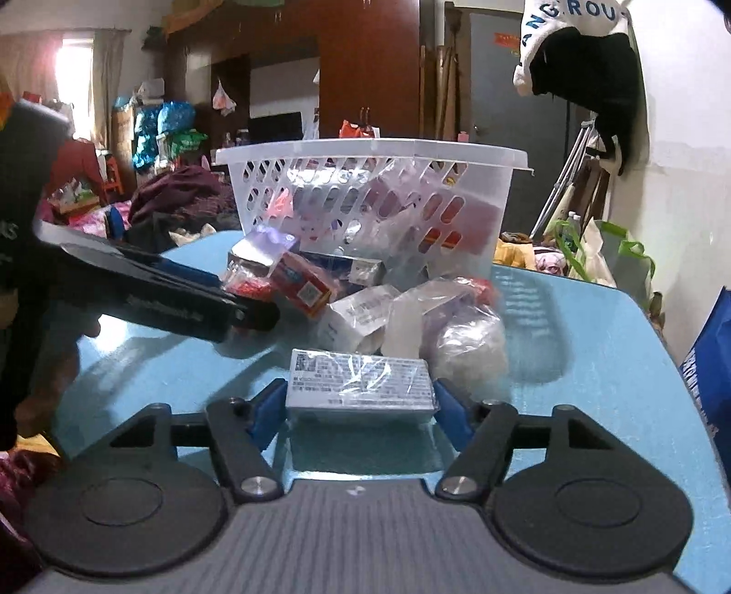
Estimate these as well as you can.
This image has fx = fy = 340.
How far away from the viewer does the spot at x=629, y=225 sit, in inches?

37.7 inches

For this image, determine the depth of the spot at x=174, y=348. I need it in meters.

0.209 meters

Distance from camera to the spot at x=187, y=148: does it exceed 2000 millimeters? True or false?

True

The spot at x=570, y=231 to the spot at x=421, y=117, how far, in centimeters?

177.9 centimeters

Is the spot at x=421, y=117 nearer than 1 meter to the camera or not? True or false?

False

